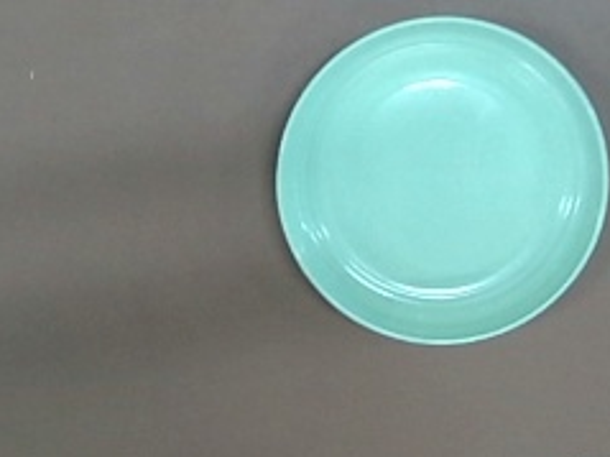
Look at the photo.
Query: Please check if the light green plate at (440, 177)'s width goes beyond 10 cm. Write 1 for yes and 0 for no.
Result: 1
